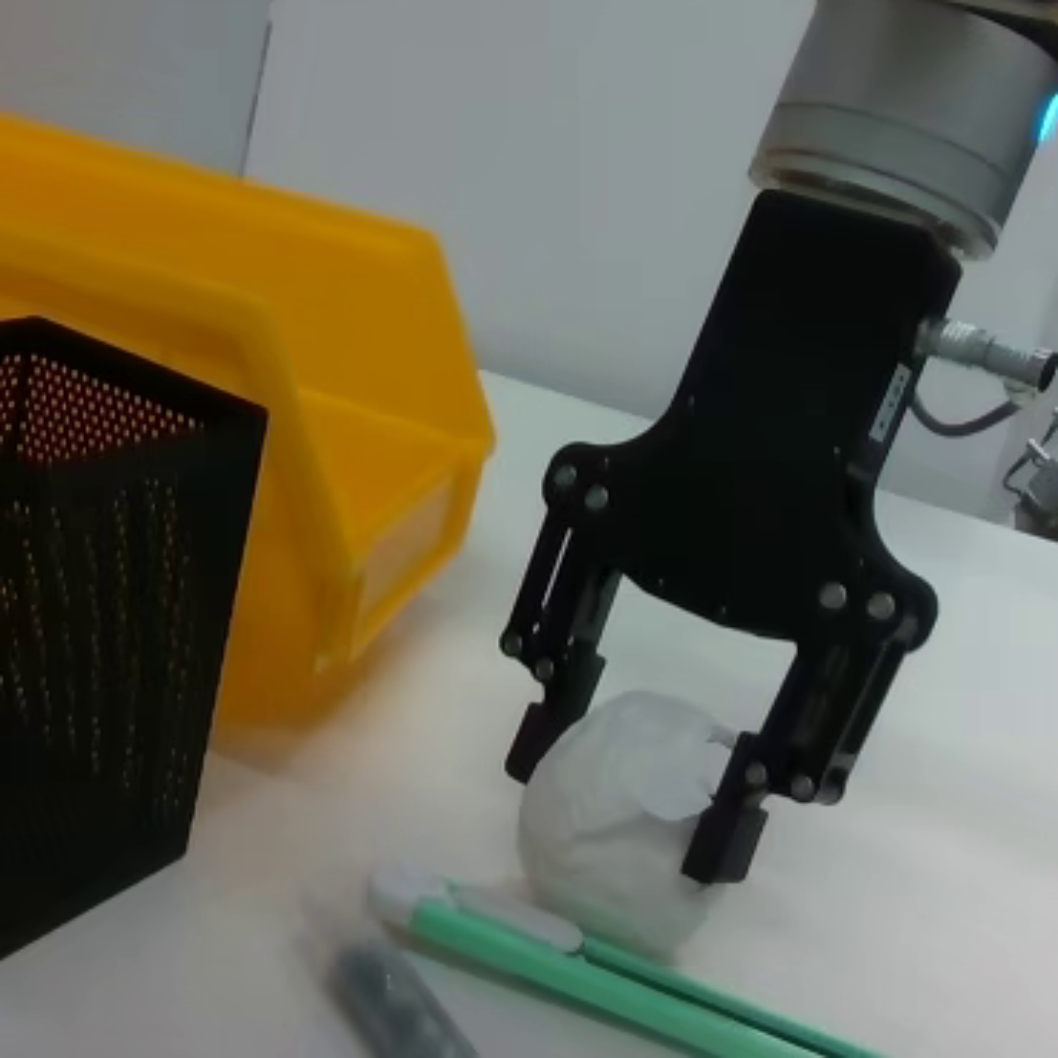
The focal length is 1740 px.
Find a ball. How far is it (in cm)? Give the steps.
Position in the image: (626, 821)
Edge pixels: (603, 936), (639, 692)
Size in the image = √((639 - 603)² + (936 - 692)²) = 247 px
True size ≈ 5.4 cm
Depth = focal length · true size / size in the image = 1740 · 5.4 / 247 = 38.0 cm
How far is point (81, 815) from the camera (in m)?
0.362
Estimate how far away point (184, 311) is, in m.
0.425
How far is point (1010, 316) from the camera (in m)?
0.819
